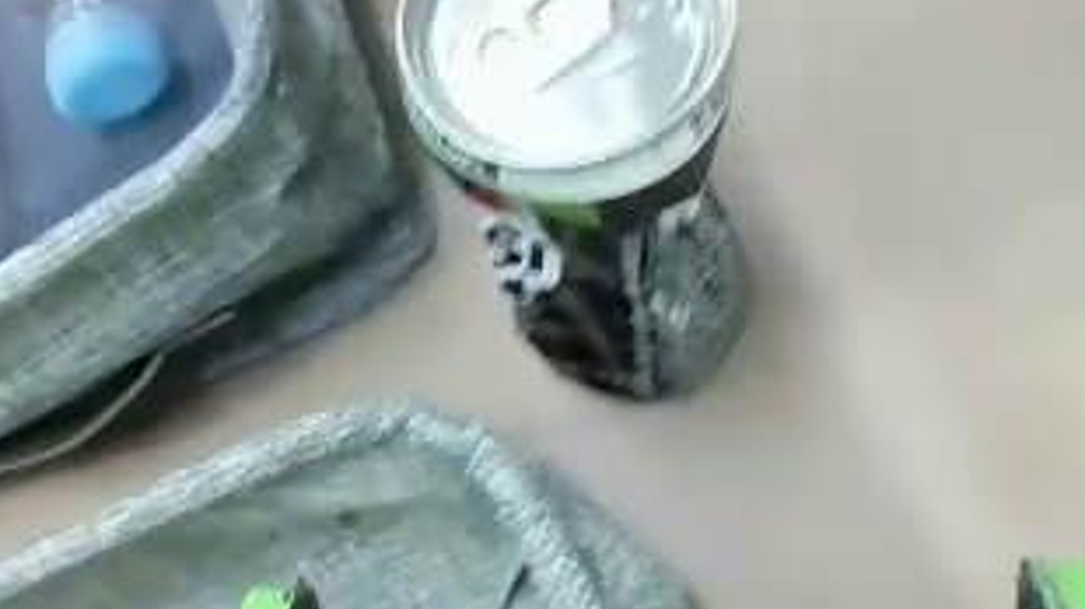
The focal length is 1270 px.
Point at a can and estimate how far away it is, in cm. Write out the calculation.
Pixel: (568, 8)
Opposite edges: (423, 144), (720, 126)
Apparent span = sqrt((720 - 423)**2 + (144 - 126)**2) = 298 px
True span ~ 4.7 cm
Distance from the camera = focal length * true span / apparent span = 1270 * 4.7 / 298 = 20.0 cm
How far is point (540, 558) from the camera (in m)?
0.210
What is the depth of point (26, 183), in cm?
33.7
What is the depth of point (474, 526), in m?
0.272
